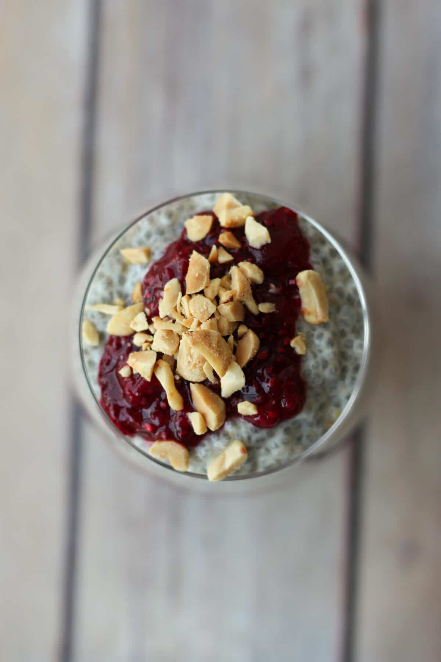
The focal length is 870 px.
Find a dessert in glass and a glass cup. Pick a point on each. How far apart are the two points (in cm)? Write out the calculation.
Dessert in glass: pixel (225, 337), depth ≈ 19.7 cm
Glass cup: pixel (168, 235), depth ≈ 21.1 cm
Gap across the image ≈ 2.8 cm
Depth gap = 21.1 − 19.7 = 1.4 cm
Total distance = √(gap across the image² + depth gap²) = √(2.8² + 1.4²) = 3.1 cm
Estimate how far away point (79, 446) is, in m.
0.273
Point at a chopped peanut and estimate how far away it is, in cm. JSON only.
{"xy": [312, 297], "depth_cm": 20.0}
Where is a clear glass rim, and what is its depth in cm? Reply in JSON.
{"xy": [362, 367], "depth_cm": 21.2}
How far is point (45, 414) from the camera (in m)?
0.275
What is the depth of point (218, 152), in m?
0.270
